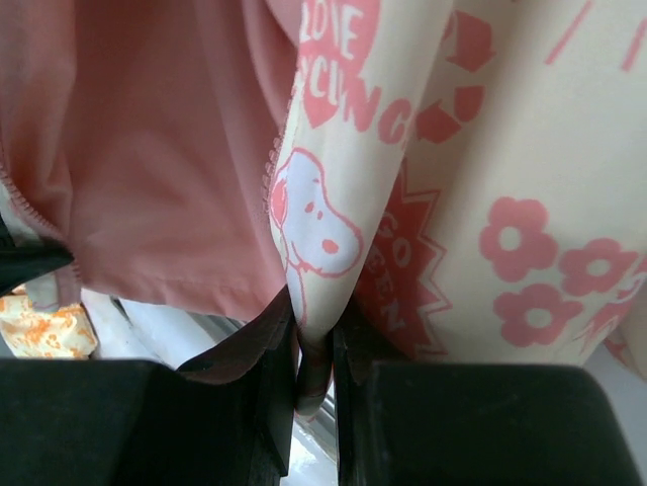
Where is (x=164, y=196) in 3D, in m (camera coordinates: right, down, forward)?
(-0.086, -0.022, 0.202)

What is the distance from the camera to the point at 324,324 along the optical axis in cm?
10.8

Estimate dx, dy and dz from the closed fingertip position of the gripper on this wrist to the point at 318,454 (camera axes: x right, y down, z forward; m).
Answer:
(-0.004, 0.129, 0.125)

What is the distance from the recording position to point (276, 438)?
0.080 metres

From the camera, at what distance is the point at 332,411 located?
0.254 metres

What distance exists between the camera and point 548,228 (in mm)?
89

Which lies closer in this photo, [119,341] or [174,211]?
[174,211]

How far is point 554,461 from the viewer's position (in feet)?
0.094

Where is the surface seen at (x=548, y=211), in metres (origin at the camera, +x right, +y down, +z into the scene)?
(0.048, -0.006, 0.087)

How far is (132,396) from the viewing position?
0.032 m

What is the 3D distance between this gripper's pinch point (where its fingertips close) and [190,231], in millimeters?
89

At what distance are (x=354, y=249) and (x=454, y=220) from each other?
0.084 feet

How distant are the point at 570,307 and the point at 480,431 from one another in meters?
0.082

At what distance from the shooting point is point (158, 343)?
42.7cm

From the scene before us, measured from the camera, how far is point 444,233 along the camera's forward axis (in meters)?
0.100

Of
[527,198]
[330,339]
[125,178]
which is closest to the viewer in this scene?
[527,198]

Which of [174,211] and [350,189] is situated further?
[174,211]

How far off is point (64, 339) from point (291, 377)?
698 mm

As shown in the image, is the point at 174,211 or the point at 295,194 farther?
the point at 174,211

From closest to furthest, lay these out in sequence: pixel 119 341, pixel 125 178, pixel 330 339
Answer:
pixel 330 339
pixel 125 178
pixel 119 341

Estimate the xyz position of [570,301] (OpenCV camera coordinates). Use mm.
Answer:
(58, 15, 96)

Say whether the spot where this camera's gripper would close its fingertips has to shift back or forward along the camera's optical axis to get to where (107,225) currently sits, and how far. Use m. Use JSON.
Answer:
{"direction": "forward", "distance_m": 0.053}

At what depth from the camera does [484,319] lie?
0.101 m

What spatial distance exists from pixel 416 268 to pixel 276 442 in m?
0.055

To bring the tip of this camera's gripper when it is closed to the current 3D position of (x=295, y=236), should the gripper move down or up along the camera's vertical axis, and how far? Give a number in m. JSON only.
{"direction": "up", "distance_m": 0.020}

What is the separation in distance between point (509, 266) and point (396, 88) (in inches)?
1.94
